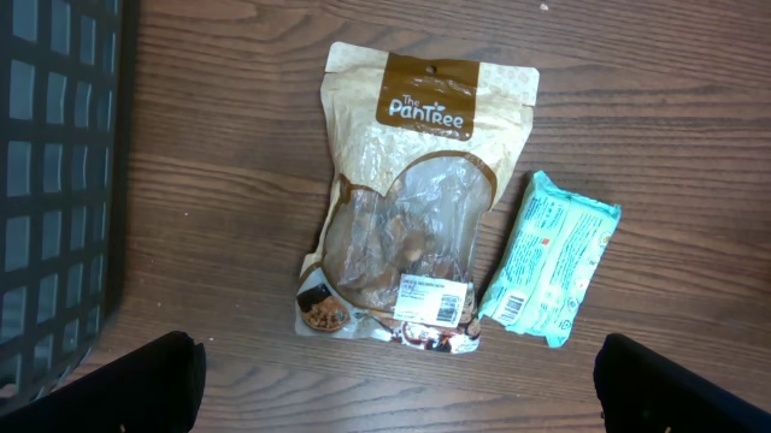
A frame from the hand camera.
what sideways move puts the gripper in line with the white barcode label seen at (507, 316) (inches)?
right 3.7 inches

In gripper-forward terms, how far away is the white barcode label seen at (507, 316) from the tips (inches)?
approx. 6.7 inches

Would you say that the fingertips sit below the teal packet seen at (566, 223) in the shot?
yes

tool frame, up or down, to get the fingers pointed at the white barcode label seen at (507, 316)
down

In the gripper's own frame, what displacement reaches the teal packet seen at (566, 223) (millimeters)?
right 133 millimeters, down 60 millimeters, forward 190 millimeters

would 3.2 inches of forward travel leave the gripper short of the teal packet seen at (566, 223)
yes

